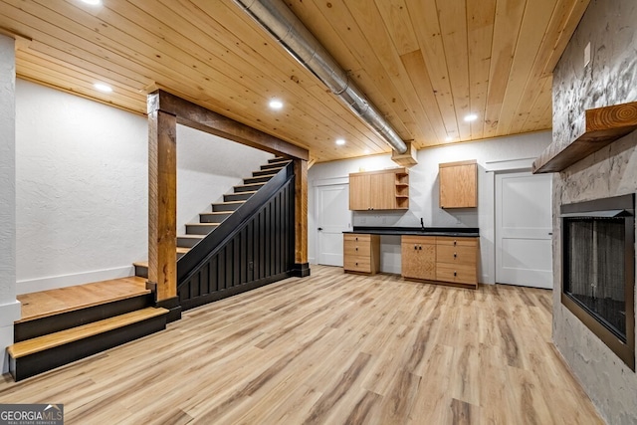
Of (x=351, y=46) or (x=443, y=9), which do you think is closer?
(x=443, y=9)

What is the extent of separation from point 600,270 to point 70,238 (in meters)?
4.81

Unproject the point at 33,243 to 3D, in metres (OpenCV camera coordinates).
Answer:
(-2.98, 0.32, 2.80)

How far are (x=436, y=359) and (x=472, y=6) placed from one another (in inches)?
101

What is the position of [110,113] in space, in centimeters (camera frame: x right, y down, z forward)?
(-263, -125, 339)

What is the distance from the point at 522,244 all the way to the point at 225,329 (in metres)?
4.80

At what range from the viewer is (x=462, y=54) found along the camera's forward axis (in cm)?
227

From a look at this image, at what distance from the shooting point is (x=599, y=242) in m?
1.66

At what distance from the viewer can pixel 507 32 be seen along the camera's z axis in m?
1.97

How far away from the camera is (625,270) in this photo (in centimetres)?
130

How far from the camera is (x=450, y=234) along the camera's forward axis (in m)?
4.63

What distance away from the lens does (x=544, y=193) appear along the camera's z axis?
4.39 meters

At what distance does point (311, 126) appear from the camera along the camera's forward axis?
410cm

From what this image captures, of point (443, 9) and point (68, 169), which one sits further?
point (68, 169)

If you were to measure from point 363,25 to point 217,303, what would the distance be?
348cm

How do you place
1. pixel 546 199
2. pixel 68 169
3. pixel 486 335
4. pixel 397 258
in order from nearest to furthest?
pixel 486 335, pixel 68 169, pixel 546 199, pixel 397 258

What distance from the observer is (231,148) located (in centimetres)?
517

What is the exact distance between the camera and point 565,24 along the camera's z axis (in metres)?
1.87

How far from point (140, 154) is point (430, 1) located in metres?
3.81

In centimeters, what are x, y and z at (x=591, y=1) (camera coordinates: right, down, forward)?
(167, -129, 163)

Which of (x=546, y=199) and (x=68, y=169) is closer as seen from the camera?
(x=68, y=169)

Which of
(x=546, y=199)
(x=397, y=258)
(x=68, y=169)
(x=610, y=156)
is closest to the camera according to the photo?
(x=610, y=156)

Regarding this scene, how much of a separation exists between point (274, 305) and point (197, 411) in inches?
76.1
